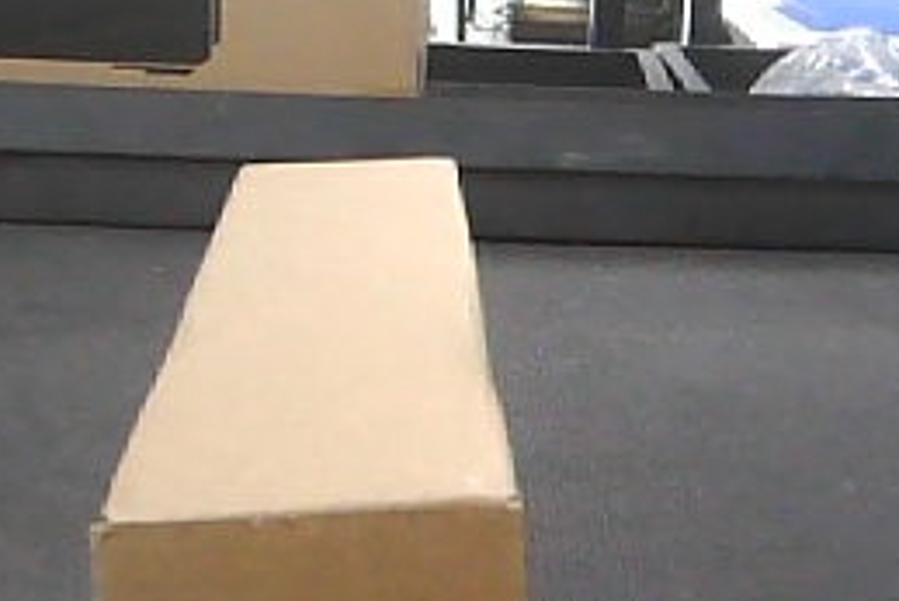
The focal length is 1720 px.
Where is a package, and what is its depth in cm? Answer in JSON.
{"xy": [321, 418], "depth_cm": 23.9}
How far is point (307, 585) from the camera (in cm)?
21.0
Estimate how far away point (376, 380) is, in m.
0.255
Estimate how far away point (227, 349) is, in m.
0.271
